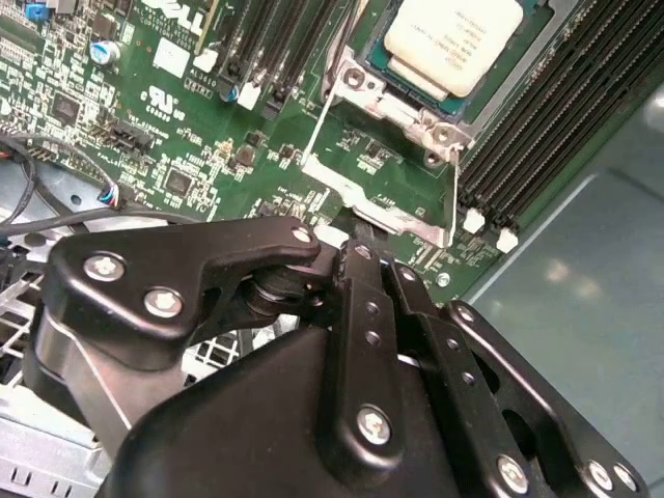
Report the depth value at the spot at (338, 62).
0.173 m
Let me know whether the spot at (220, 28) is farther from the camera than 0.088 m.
yes
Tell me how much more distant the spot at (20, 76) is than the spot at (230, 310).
0.078 m
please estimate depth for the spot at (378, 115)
0.182 m
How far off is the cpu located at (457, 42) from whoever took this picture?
0.164 m
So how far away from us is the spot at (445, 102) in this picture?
0.178 m
